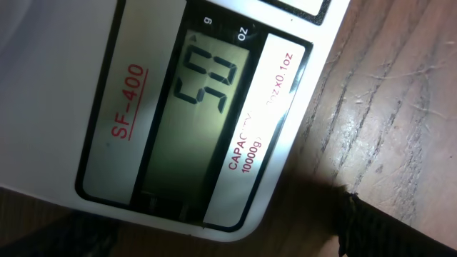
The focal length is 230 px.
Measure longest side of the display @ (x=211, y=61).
About 5.3 cm, I think.
